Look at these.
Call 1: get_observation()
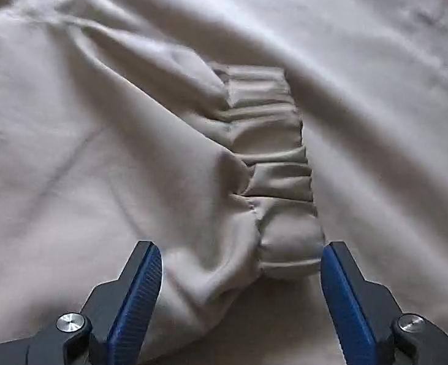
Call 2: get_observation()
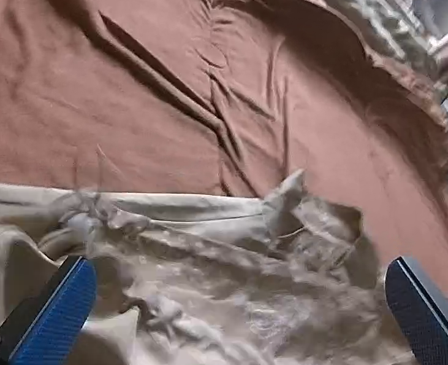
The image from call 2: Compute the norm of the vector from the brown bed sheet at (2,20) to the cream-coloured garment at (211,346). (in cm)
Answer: 28.5
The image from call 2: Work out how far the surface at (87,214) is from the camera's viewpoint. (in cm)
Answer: 20.7
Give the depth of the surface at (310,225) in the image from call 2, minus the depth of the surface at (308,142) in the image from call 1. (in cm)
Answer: 18.5
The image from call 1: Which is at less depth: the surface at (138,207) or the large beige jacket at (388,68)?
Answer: surface at (138,207)
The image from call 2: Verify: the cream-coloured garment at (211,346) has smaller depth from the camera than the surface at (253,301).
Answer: Yes.
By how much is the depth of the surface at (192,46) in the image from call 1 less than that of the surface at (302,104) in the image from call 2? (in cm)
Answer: 33.9
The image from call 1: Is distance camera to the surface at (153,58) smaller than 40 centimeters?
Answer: Yes.
